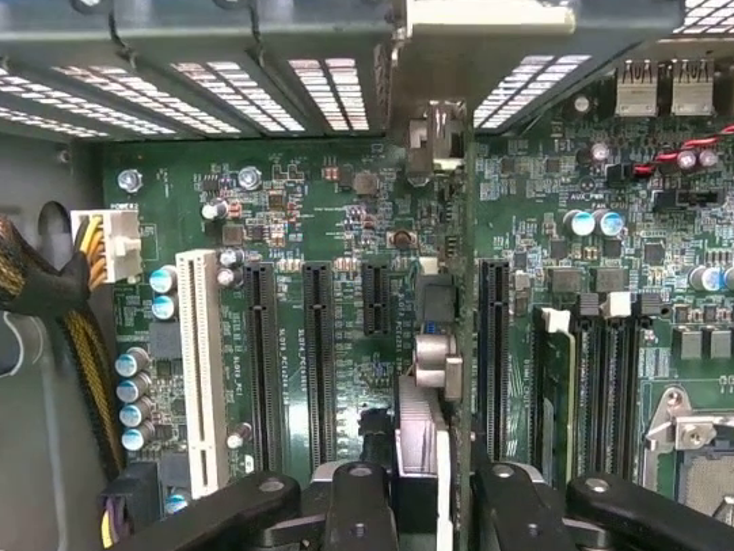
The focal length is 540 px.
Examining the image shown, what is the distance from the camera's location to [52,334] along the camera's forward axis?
0.173 metres

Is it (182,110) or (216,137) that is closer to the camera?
(182,110)

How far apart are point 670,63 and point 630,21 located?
0.110 metres

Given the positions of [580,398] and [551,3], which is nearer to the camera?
[551,3]

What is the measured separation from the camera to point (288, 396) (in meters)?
0.195

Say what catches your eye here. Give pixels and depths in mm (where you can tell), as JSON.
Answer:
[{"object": "gpu", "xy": [425, 391]}, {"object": "motherboard", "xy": [608, 280], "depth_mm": 181}]

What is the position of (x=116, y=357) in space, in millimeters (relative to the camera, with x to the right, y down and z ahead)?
(-90, 29, 194)

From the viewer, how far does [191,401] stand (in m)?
0.184

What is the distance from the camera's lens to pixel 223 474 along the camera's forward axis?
7.54 inches

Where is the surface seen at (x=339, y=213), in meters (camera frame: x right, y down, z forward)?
(-0.009, -0.022, 0.188)

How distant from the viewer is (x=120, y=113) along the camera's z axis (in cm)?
13.5

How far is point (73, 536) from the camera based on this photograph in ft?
0.592

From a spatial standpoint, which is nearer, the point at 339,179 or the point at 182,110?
the point at 182,110

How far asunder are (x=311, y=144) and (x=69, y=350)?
10.7 centimetres

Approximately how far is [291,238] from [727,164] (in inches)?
6.12

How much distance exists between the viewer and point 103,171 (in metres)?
0.189

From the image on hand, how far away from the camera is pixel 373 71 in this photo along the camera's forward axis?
0.100 metres

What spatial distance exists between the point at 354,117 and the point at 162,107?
0.163 feet
